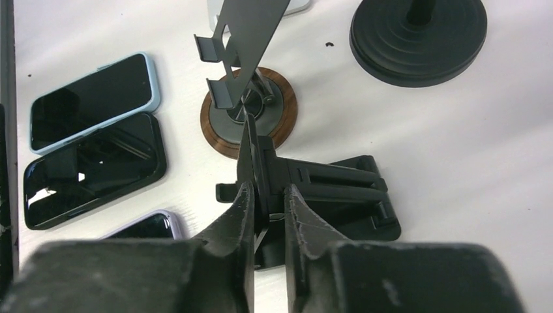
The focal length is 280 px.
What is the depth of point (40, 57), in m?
0.353
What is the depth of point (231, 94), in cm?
19.3
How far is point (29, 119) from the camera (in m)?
0.308
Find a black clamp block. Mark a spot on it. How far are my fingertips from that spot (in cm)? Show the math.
Where the fingertips would meet: pixel (272, 189), depth ≈ 15.0 cm
Black clamp block: pixel (342, 188), depth ≈ 16.9 cm
Ahead = object depth - fingertip depth = 16.9 - 15.0 = 1.9 cm
Right of the fingertips ≈ 4.2 cm
Down from the fingertips ≈ 0.2 cm
Distance = √(ahead² + right² + down²) = √(1.9² + 4.2² + 0.2²) = 4.6 cm
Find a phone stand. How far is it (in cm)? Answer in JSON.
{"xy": [417, 38], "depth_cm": 24.0}
